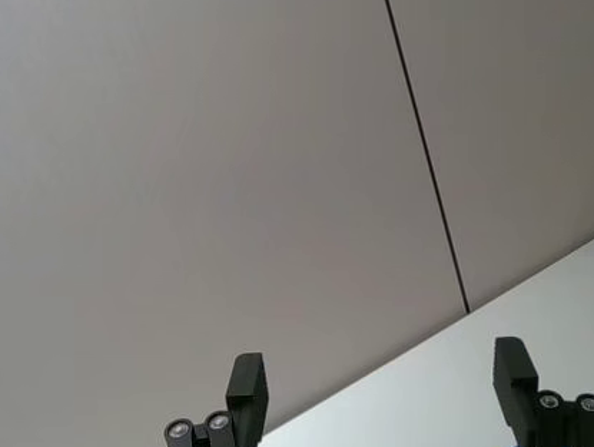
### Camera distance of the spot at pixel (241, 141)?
around 47.9 cm

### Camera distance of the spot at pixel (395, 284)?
around 56.7 cm

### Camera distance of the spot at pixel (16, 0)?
around 39.9 cm

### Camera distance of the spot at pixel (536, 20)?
around 55.3 cm

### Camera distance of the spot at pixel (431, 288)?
around 58.4 cm

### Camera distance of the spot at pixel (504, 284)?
around 62.0 cm

